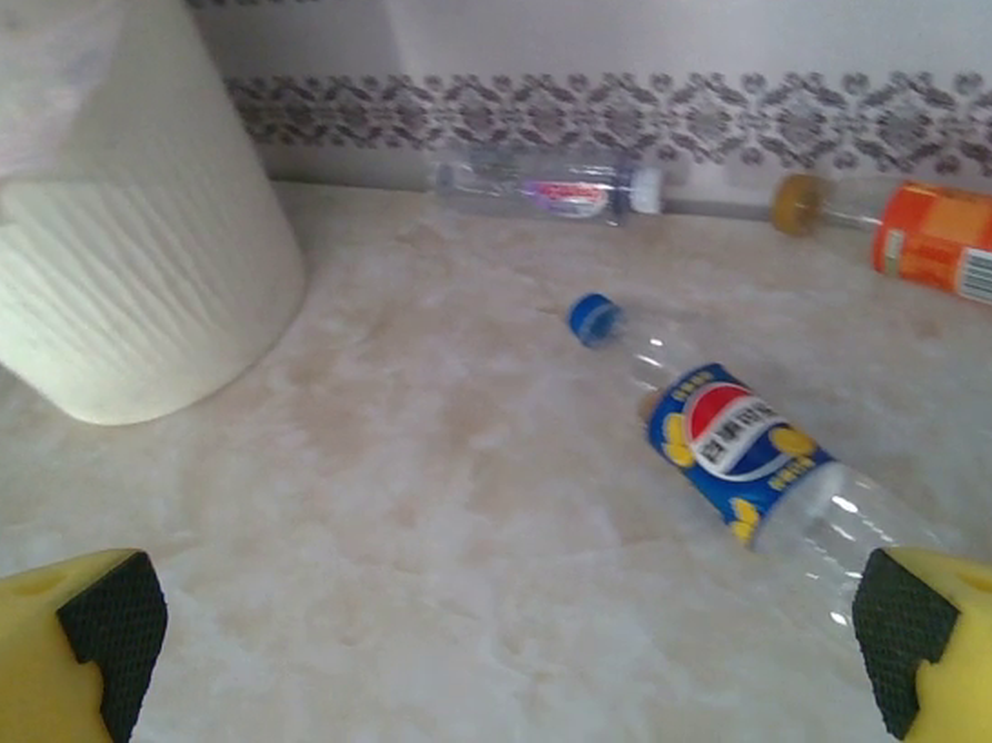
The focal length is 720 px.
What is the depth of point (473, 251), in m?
0.558
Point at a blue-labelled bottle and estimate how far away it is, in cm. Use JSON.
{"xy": [791, 502], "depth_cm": 30.6}
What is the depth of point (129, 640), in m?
0.087
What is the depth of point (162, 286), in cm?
44.3
